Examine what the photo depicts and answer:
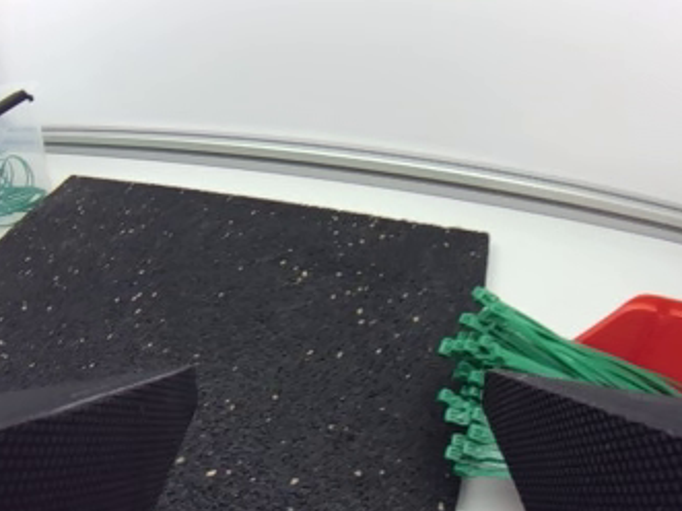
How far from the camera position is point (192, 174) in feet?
2.087

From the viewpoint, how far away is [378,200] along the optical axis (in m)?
0.574

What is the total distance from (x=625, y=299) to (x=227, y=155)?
1.790 ft

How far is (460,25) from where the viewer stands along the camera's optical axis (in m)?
0.483

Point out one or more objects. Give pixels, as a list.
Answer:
- green cable ties (516, 349)

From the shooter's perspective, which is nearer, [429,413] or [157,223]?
[429,413]

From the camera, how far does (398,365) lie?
0.367m

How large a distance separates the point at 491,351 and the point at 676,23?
17.90 inches

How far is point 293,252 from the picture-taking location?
1.571ft

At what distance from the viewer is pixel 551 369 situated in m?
0.269

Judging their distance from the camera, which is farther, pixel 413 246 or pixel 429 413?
pixel 413 246

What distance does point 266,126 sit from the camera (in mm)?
645

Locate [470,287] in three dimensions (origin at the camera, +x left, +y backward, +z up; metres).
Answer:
(-0.123, -0.433, -0.030)

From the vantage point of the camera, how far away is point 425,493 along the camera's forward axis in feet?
0.924

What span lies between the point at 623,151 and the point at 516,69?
6.96 inches

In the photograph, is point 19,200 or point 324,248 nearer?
point 324,248

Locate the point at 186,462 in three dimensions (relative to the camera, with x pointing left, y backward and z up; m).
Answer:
(0.111, -0.299, -0.148)

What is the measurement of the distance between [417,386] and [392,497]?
9.6 centimetres
